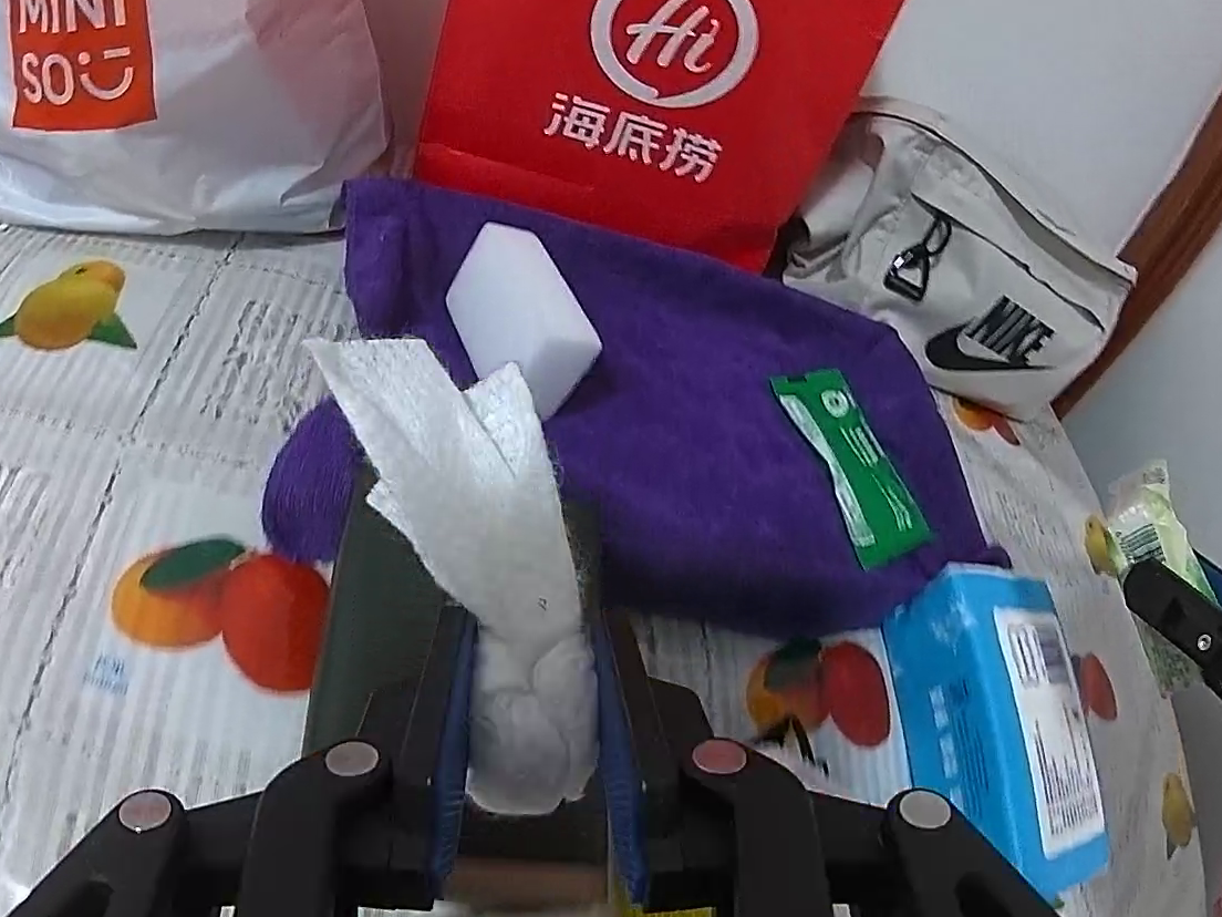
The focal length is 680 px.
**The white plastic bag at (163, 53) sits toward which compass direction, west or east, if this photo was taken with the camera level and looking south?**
east

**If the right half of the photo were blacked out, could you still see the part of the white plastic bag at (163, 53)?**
yes

